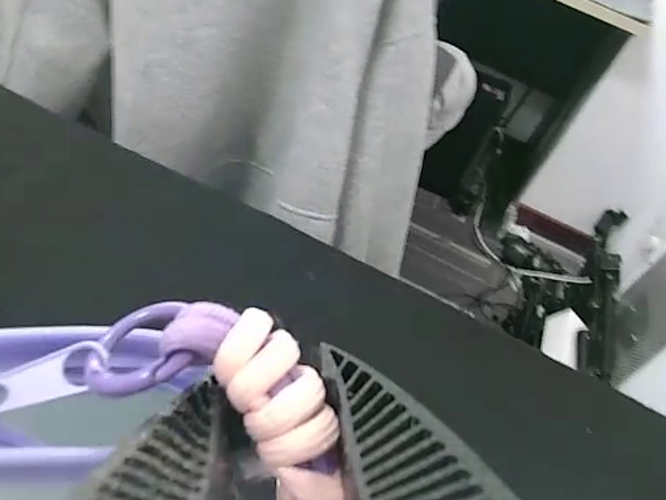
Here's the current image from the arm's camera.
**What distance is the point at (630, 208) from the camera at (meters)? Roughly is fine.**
1.56 meters

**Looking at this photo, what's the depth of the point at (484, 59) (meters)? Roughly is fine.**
1.49 meters

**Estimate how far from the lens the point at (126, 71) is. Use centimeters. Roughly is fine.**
62 centimeters

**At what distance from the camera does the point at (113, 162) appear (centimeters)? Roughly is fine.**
50 centimeters

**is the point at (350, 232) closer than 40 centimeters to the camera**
no

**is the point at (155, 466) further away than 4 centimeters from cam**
yes

